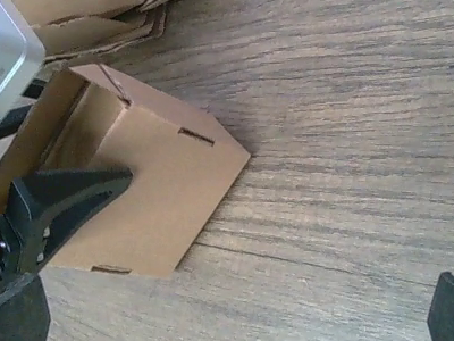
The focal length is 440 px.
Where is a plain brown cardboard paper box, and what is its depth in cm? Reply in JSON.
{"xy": [95, 118], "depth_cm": 24.6}
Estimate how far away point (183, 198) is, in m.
0.291
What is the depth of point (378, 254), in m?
0.252
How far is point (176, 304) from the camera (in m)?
0.325
